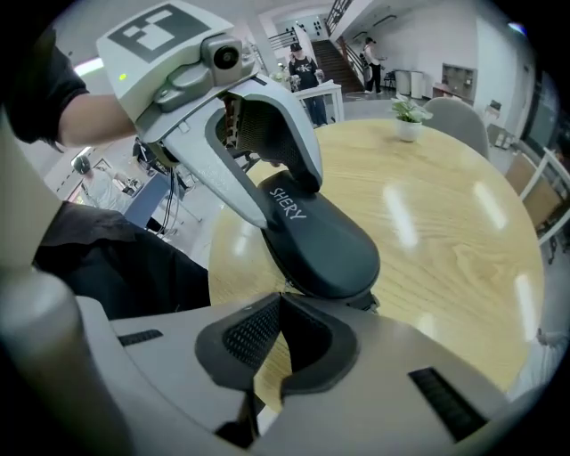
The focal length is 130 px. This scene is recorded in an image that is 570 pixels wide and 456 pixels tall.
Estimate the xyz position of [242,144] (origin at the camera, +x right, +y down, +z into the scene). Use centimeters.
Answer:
(-4.9, -9.8, 14.4)

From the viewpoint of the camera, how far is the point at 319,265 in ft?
0.339

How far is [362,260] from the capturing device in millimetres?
102

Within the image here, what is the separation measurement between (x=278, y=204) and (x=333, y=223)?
0.178 feet

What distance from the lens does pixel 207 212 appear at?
1986 mm

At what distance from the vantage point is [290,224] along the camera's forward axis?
0.117m

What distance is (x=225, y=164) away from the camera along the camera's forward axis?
0.339ft

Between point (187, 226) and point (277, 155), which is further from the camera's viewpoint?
point (187, 226)

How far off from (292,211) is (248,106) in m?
0.116

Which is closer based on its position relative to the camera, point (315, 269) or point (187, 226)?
point (315, 269)

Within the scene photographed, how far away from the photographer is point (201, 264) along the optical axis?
1480 mm

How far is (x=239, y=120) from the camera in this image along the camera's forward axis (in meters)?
0.118

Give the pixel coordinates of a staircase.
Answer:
(343, 52)

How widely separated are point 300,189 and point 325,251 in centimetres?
6.7

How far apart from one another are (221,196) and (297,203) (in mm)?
69

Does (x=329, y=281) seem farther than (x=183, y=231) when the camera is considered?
No

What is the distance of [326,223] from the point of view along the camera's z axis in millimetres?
114

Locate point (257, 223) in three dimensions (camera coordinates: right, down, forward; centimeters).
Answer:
(-2.3, -0.2, 12.0)
